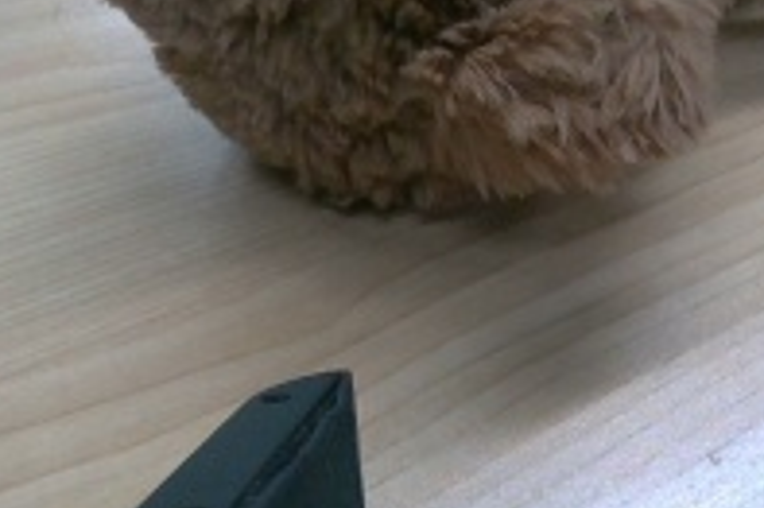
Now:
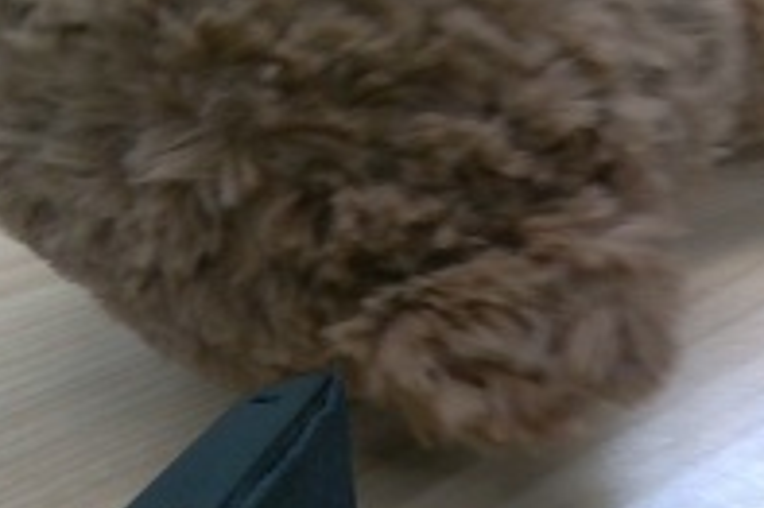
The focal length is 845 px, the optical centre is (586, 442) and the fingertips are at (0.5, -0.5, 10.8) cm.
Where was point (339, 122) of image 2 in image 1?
out of view
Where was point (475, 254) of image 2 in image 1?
out of view
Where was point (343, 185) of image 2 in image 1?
out of view
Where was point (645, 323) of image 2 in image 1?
[685, 74]
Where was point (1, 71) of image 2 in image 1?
out of view
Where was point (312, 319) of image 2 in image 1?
[390, 61]
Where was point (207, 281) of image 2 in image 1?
[294, 31]
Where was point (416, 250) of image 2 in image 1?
out of view
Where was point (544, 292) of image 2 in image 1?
[605, 20]
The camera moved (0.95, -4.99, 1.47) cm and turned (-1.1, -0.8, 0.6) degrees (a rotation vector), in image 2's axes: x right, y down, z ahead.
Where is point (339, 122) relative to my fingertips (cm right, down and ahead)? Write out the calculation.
Same point in image 1: out of view, so can't triangulate
Depth by eye ≈ 11.6 cm
Right of the camera = (x − centre x) × depth / focal length = (339 − 586) × 11.6 / 845 = -3.4 cm
Down from the camera = (y − centre y) × depth / focal length = (122 − 442) × 11.6 / 845 = -4.4 cm
From the fingertips = (right, down, depth) − fingertips = (-3.4, -4.4, 11.6) − (0.5, -0.5, 10.8) = (-3.9, -3.9, 0.8) cm
Between the fingers? no
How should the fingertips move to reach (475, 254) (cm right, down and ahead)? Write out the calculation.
Same point in image 1: out of view, so can't triangulate
Depth by eye ≈ 12.4 cm
Right of the camera = (x − centre x) × depth / focal length = (475 − 586) × 12.4 / 845 = -1.6 cm
Down from the camera = (y − centre y) × depth / focal length = (254 − 442) × 12.4 / 845 = -2.8 cm
From the fingertips = (right, down, depth) − fingertips = (-1.6, -2.8, 12.4) − (0.5, -0.5, 10.8) = (-2.1, -2.3, 1.6) cm
Between the fingers? no
